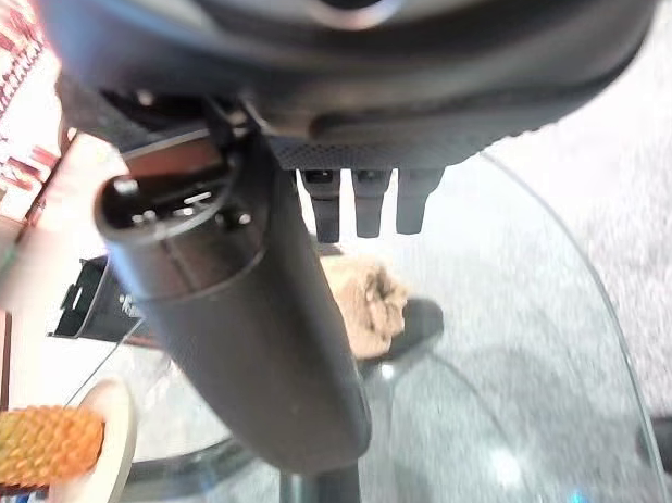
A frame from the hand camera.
### I need to know: is pixel (608, 244) over 800 mm from the camera? Write 1 for yes and 0 for no.
0

### Is pixel (435, 476) further away from the camera than pixel (461, 19)? Write 1 for yes and 0 for no.
1

### Using depth, how far is pixel (432, 174) from pixel (461, 19) in millimeters? A rough figure will do. Use a full sentence.
A straight line from pixel (432, 174) to pixel (461, 19) would be 56 mm long.

### How far is pixel (613, 394) from pixel (11, 463) in millimeters? A rough figure will do. Use a full sentence.
The distance separating pixel (613, 394) and pixel (11, 463) is roughly 744 mm.

### From the camera, how far is pixel (452, 419) in millimeters? A rough figure will do. Use a full sentence.
The distance between the lens and pixel (452, 419) is 523 mm.

### If I drew a straight line from pixel (452, 419) to pixel (608, 244), how long would it be in millimeters? A rough figure will do. Use a full sentence.
Measured in 3D, the distance from pixel (452, 419) to pixel (608, 244) is 367 mm.

### depth of pixel (11, 463)
(in millimeters) A rough figure will do. Use a full sentence.
Pixel (11, 463) appears at a camera distance of 354 mm.

